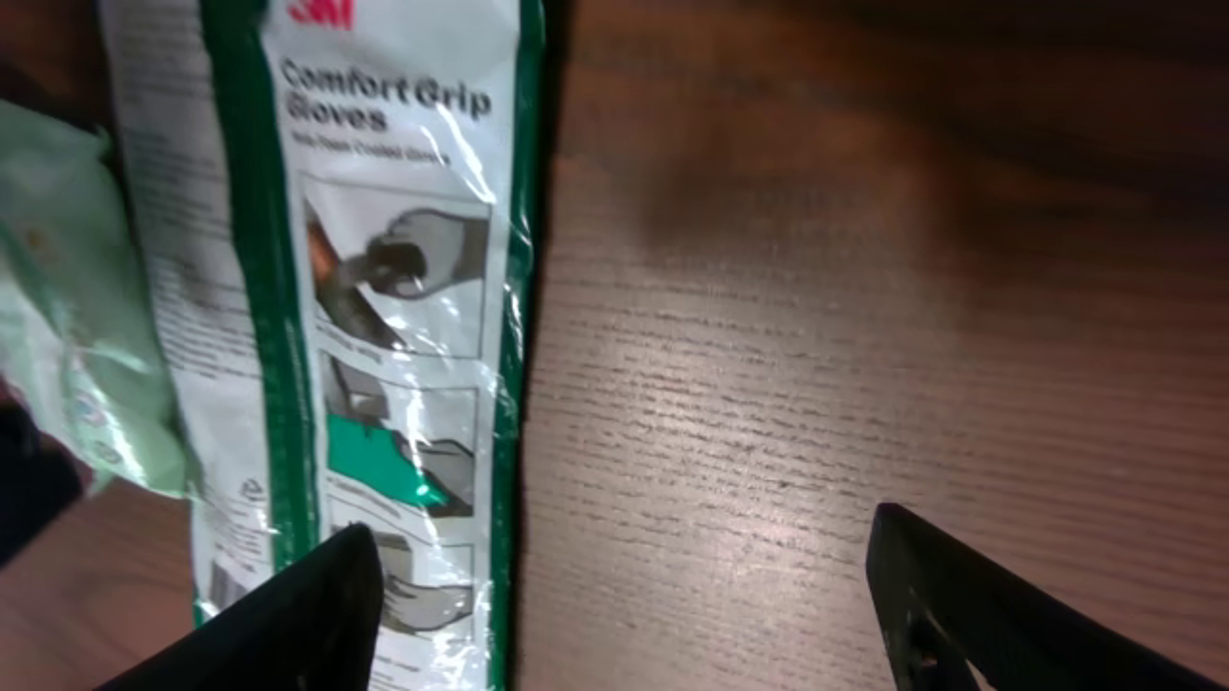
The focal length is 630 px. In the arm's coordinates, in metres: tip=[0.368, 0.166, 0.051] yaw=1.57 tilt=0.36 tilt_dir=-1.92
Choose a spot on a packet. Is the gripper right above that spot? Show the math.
Packet: at (331, 141)
Spot straight below the gripper: (696, 415)
Error right in the picture ≈ -0.082 m
Error up in the picture ≈ 0.062 m
Picture right, in the arm's axes = (cos(yaw), sin(yaw)) = (cos(1.57), sin(1.57)) = (0.001, 1.000)
Picture up, in the arm's axes = (-sin(yaw), cos(yaw)) = (-1.000, 0.001)
Move = error right · picture right + error up · picture up = -0.082 · (0.001, 1.000) + 0.062 · (-1.000, 0.001) = (-0.062, -0.082) m
Goal = tip + move = (0.368, 0.166) + (-0.062, -0.082) = (0.306, 0.084) m
Distance to move = √((-0.062)² + (-0.082)²) = 0.103 m
Lined up (within 0.02 m)? 0.103 ≥ 0.02, so no
